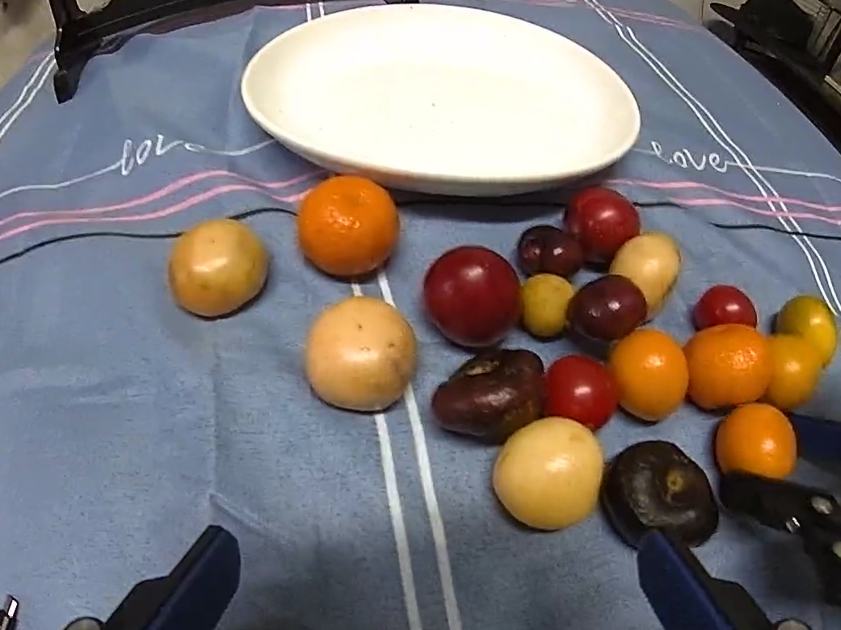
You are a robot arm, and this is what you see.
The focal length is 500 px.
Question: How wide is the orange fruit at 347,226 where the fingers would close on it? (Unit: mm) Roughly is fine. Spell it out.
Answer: Forty-five millimetres

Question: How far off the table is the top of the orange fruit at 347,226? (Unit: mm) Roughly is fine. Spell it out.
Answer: Thirty millimetres

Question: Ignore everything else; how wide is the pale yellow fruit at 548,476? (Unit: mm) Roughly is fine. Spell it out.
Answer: Thirty-six millimetres

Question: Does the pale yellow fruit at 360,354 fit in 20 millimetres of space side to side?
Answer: No

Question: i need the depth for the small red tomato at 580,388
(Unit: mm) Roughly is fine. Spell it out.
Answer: One hundred seventy-nine millimetres

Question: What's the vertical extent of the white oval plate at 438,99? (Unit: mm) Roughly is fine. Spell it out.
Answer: Thirty-one millimetres

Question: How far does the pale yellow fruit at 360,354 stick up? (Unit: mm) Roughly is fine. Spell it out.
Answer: Twenty-three millimetres

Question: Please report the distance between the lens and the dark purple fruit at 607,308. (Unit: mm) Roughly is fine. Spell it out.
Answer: One hundred eighty-five millimetres

